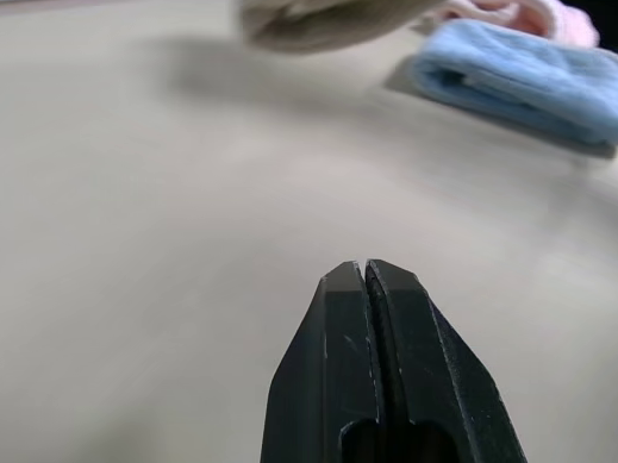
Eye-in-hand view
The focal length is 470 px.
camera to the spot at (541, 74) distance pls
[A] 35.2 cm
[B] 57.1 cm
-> [A] 35.2 cm
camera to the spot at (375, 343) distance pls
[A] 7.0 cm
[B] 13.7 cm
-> [A] 7.0 cm
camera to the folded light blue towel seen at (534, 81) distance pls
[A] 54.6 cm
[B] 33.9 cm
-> [B] 33.9 cm
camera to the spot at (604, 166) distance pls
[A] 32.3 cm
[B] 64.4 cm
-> [A] 32.3 cm
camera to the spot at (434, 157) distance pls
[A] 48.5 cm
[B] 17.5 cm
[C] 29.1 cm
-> [C] 29.1 cm
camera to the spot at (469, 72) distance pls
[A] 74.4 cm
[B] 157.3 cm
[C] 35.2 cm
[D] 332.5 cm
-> [C] 35.2 cm
